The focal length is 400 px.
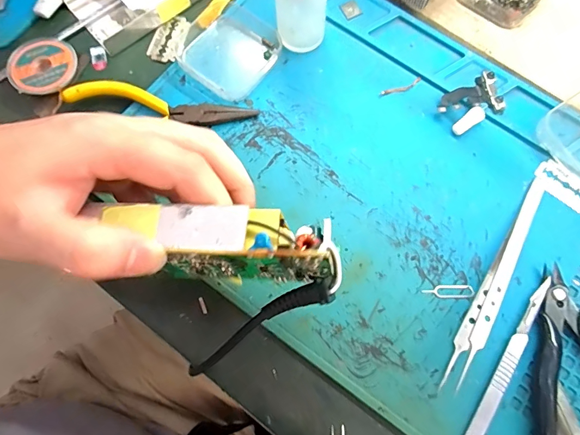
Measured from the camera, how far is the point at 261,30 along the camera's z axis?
30.0cm

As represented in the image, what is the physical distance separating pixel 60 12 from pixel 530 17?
362mm

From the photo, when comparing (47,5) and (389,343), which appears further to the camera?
(47,5)

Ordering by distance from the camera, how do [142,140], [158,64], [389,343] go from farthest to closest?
[158,64], [389,343], [142,140]

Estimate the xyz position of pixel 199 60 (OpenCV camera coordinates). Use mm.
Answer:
(-66, -115, 294)

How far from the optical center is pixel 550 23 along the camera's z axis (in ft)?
0.98

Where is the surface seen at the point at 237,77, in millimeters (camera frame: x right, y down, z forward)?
(-38, -102, 289)

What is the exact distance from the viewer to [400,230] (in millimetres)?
258

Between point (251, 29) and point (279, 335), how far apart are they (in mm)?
223

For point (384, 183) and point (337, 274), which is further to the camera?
point (384, 183)

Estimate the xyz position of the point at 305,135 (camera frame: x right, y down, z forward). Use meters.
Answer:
(0.011, -0.058, 0.278)

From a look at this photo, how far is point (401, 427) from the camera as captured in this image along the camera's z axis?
22.5 centimetres

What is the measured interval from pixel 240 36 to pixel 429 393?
0.28 m

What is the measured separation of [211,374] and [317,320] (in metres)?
0.07

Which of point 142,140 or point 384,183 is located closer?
point 142,140

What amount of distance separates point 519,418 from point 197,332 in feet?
0.64

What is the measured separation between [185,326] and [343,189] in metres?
0.13

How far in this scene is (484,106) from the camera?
0.28 m

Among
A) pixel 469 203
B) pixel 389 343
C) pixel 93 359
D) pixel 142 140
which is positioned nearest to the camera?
pixel 142 140

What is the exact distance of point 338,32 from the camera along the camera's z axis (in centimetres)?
29.9

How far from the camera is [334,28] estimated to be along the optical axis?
0.30 m

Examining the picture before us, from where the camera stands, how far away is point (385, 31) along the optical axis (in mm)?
300

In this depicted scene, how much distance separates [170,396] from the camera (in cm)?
42.2
